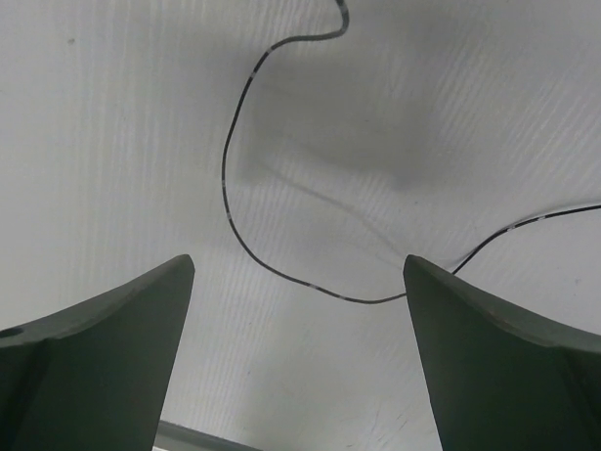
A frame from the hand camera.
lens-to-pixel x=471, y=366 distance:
9.3 cm
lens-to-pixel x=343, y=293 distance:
21.0 cm
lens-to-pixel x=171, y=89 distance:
16.7 cm
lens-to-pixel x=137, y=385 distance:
10.2 cm
